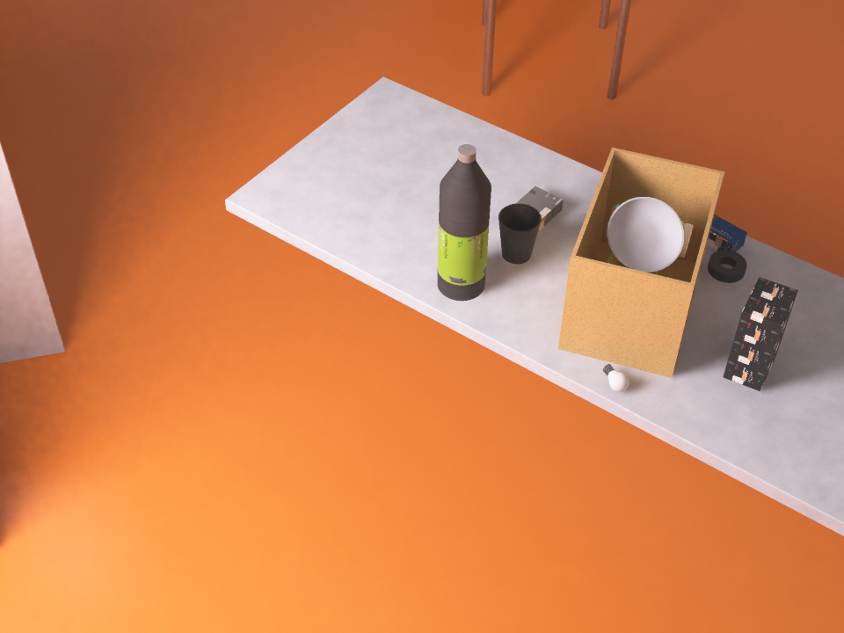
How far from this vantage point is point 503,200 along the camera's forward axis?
7.728 ft

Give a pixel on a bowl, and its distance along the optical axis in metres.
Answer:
(645, 234), 2.053 metres

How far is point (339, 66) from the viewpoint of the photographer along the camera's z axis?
12.235 feet

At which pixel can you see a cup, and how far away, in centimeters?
(518, 231), 215.8 centimeters

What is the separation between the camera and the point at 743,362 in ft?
6.552

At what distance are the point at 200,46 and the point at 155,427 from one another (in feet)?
5.048

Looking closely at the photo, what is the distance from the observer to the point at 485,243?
6.865ft

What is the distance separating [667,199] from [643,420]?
1.397 ft

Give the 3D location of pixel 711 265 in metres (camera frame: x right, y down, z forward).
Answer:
(0.534, -0.095, 2.207)

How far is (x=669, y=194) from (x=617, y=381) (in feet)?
1.238

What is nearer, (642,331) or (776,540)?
(642,331)

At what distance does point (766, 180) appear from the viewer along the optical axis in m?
3.364

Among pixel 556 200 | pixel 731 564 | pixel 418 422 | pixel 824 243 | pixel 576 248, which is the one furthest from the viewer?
pixel 824 243

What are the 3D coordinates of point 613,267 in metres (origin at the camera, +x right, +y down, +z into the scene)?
(0.305, -0.078, 1.911)

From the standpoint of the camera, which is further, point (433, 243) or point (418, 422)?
point (418, 422)

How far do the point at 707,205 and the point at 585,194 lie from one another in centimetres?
30.5

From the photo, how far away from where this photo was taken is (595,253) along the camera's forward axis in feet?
7.350

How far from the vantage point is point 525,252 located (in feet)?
7.246

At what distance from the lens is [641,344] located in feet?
6.593
